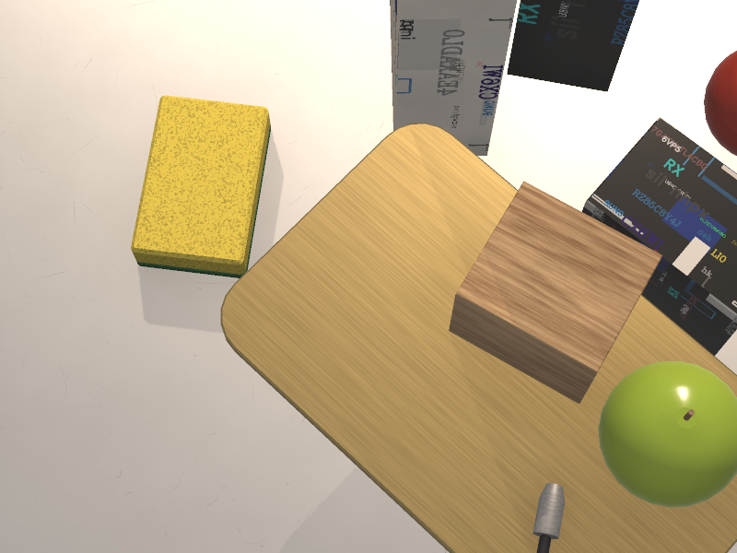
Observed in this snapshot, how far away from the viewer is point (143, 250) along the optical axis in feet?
2.500

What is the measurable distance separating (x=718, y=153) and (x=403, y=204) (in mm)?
208

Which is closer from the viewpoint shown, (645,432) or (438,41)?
(645,432)

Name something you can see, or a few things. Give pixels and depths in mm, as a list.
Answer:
- block (551, 291): 636 mm

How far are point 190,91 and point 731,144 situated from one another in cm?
30.7

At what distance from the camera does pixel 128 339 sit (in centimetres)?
77.1

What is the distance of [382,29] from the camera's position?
834 millimetres

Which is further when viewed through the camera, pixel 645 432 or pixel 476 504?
pixel 476 504

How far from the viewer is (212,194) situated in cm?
77.2

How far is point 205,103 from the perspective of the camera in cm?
79.0

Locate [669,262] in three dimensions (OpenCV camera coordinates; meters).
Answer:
(0.147, -0.007, 0.694)

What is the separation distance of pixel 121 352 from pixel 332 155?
6.42 inches

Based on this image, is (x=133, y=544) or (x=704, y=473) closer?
(x=704, y=473)

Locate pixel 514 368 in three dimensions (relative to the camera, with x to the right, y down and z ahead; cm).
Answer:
(7.1, 4.4, 68.4)

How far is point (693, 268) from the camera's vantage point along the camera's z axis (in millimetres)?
693

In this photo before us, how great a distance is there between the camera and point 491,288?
0.637 m

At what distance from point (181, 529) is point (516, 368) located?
19.7 cm

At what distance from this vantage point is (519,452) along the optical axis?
0.671 m
